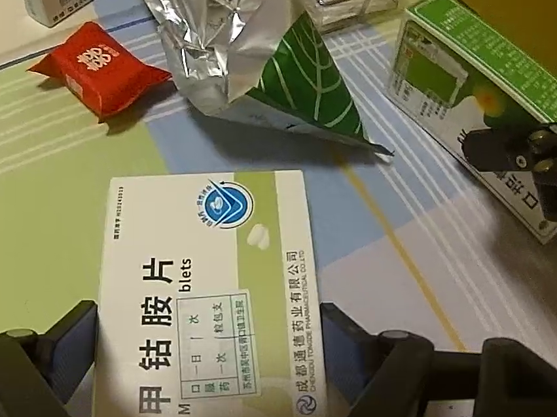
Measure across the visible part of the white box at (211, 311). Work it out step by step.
Actual size ~ 6.7 cm
Opposite edges: (98, 310), (319, 313)
Size in the image = sqrt((319 - 98)**2 + (313 - 310)**2) = 221 px
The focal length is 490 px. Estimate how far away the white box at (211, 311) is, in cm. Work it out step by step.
Depth = focal length * actual size / size in the image = 490 * 6.7 / 221 = 14.9 cm
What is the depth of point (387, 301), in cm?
17.8
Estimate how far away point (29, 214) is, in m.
0.202
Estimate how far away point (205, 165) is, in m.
0.212
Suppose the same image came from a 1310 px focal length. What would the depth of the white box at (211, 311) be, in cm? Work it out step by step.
Depth = focal length * actual size / size in the image = 1310 * 6.7 / 221 = 39.7 cm
